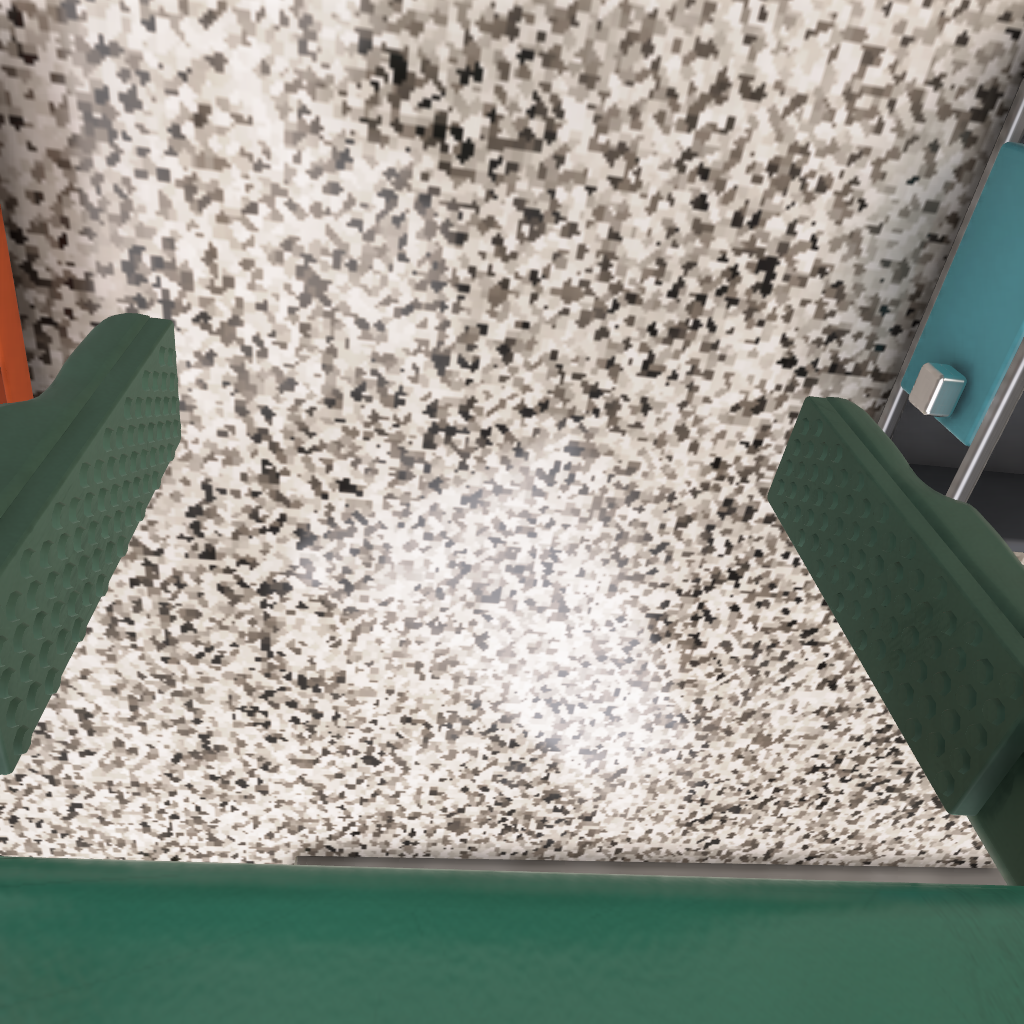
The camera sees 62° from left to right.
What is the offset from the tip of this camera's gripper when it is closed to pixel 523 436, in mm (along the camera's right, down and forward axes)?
(7, -11, 156)

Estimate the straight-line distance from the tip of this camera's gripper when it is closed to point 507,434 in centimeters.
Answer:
15.5

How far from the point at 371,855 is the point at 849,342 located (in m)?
0.325

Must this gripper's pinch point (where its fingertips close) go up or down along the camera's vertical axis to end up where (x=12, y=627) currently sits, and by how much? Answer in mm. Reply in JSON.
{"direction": "down", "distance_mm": 28}

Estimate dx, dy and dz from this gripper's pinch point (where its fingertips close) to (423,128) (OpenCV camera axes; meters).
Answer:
(-0.023, -0.094, 0.098)

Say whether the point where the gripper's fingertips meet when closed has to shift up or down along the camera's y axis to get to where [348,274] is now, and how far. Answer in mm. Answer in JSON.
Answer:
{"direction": "up", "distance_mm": 58}

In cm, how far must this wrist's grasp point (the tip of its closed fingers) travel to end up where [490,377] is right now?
14.6

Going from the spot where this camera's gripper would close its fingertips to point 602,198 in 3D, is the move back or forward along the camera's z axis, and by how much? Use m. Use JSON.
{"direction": "forward", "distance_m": 0.113}

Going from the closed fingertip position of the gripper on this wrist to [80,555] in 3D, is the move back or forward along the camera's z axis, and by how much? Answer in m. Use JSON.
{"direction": "back", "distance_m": 0.045}

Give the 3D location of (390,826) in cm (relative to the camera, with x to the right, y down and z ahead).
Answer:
(-5.9, 15.3, 41.3)

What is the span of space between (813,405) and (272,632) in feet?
0.835

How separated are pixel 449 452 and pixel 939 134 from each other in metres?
0.184

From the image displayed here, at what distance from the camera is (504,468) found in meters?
0.308

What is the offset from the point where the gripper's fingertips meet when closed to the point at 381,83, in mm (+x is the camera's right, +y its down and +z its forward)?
(-34, -104, 91)

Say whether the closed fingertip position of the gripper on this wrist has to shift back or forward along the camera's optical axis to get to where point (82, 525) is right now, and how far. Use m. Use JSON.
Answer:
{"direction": "back", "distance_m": 0.045}

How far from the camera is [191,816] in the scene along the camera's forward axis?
0.397 meters

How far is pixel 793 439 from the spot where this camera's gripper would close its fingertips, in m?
0.053

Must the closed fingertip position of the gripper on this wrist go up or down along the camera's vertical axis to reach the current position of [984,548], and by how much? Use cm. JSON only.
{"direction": "down", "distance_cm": 2.1}

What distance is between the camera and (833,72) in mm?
245

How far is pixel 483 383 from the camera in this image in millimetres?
289
